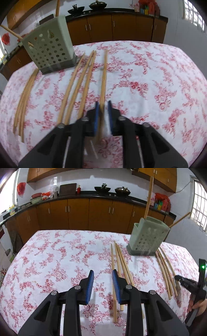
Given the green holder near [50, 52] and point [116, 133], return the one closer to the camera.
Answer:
point [116, 133]
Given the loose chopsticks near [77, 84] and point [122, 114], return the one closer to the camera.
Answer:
point [122, 114]
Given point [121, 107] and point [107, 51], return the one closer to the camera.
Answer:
point [121, 107]
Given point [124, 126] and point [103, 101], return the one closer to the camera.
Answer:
point [124, 126]
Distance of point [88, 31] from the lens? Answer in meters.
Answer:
1.056
